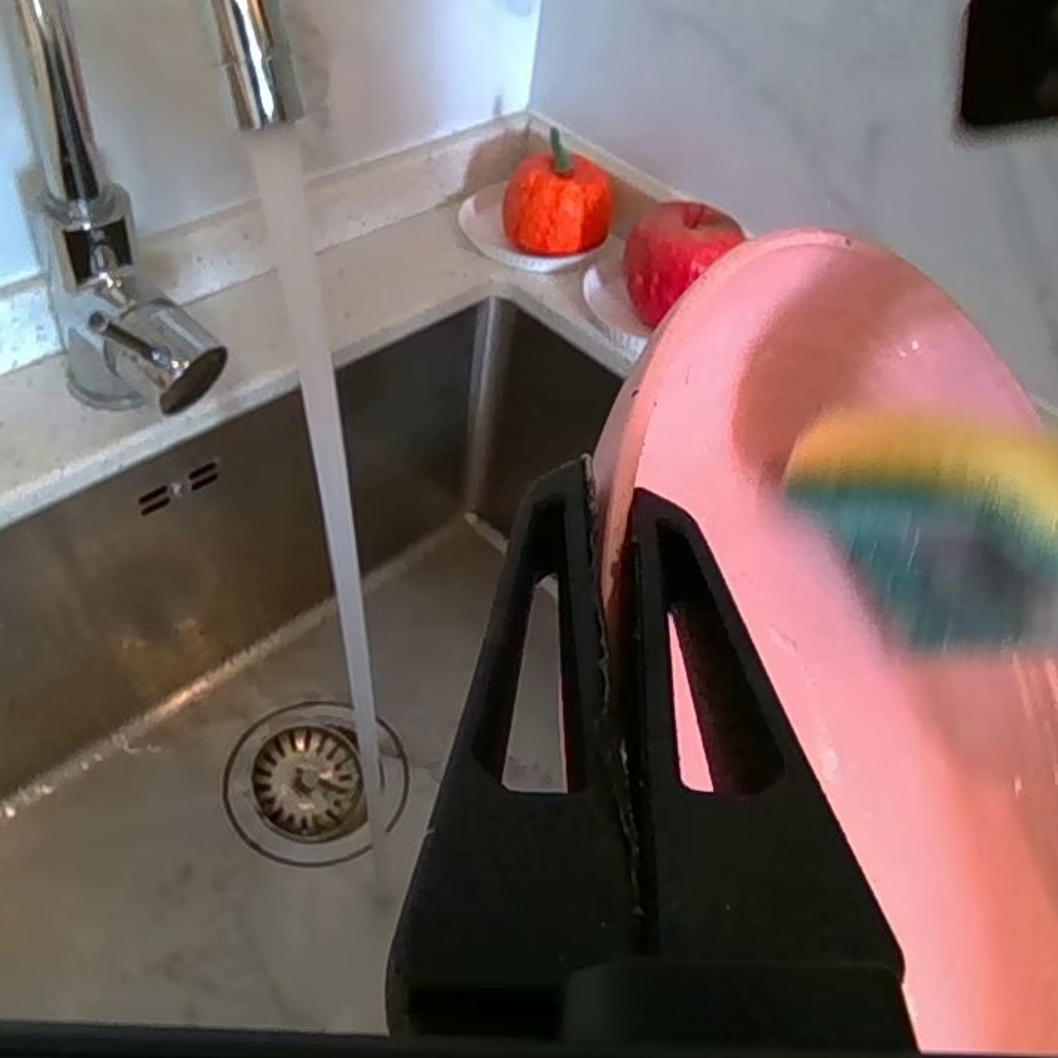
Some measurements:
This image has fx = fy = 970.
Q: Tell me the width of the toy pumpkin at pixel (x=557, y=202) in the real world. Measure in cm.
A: 7.6 centimeters
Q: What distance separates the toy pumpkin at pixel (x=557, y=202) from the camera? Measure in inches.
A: 25.4 inches
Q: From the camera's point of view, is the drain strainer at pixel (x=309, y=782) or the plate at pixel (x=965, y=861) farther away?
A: The drain strainer
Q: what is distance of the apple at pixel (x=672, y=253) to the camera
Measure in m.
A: 0.586 meters
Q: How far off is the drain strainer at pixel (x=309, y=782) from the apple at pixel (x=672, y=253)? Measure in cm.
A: 42.1 centimeters
